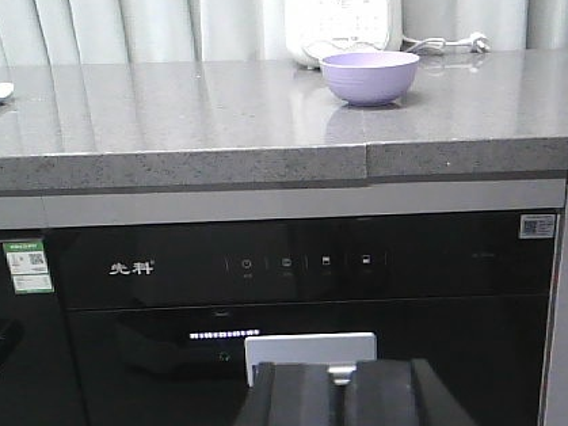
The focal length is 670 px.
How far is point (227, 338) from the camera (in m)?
0.84
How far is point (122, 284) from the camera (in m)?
0.81
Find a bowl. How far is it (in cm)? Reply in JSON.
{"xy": [363, 78], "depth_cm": 85.2}
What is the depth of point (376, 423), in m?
0.10
